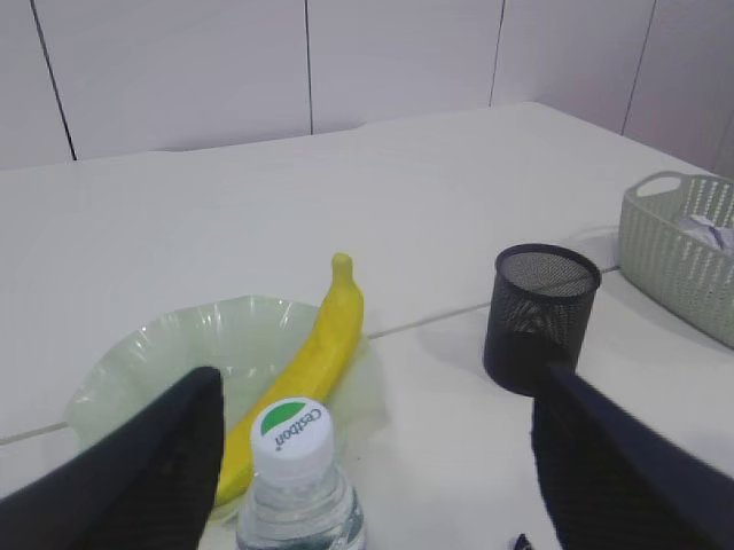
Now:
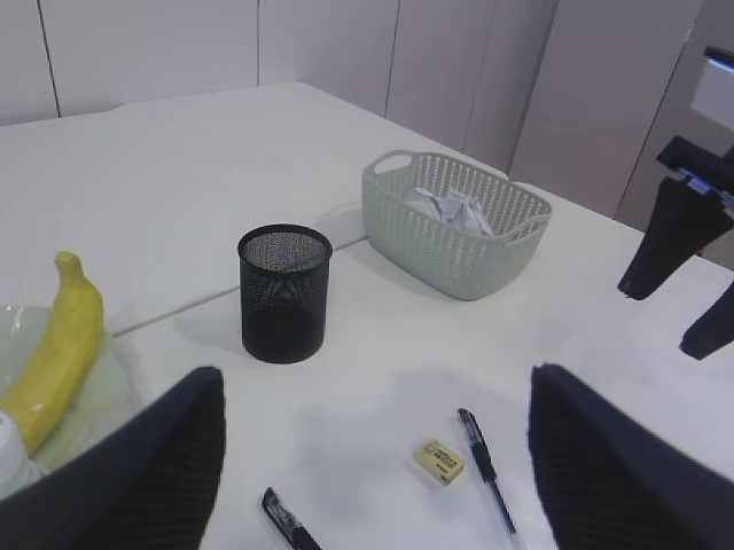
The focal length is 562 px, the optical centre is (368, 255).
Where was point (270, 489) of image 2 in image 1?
[523, 536]
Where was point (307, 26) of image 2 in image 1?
[548, 44]
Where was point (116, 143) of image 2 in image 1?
[359, 159]
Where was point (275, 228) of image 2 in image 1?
[536, 247]
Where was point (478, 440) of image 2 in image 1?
out of view
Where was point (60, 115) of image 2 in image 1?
[312, 132]
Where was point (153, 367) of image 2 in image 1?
[396, 376]
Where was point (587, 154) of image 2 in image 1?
out of view
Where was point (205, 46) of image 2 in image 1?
[444, 67]
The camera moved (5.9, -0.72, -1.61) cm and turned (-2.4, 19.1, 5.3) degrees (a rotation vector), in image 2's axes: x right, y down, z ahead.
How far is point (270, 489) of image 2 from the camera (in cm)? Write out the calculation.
Match in image 1: (523, 536)
Lens distortion: small
Corrected for the turn = (523, 536) rotated by (2.4, -19.1, -5.3) degrees = (354, 490)
Shift in x = 354 - 270 = 84 px
Pixels from centre = 354 - 368 = -14 px
Depth = (focal length * move right - pixels from centre * move ahead) / shift = (562 * 5.9 - (-14) * (-1.61)) / 84 = (3315.8 - 22.54) / 84 = 3293.26 / 84 = 39.2 cm
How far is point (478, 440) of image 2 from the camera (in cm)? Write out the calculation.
Match in image 1: out of view, so can't triangulate
Depth by eye ~ 46.3 cm
